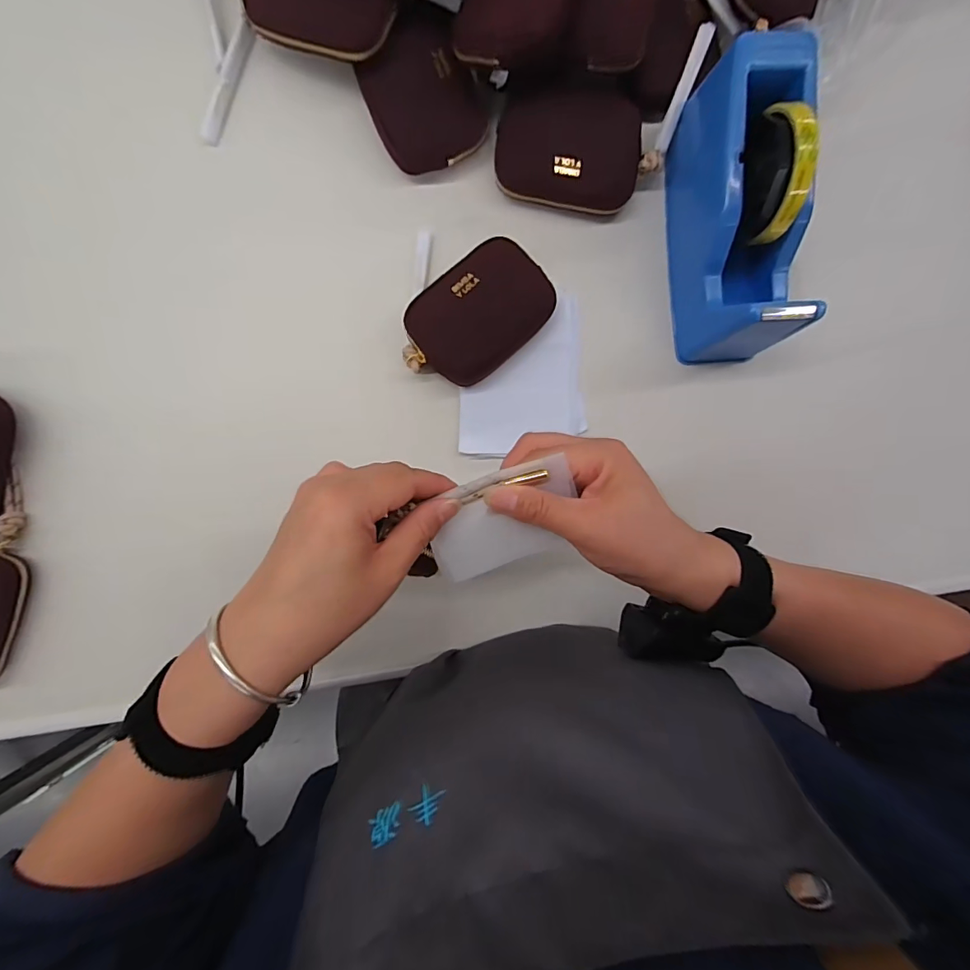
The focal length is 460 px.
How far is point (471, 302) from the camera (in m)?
0.363
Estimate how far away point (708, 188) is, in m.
0.315
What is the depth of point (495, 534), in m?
0.271
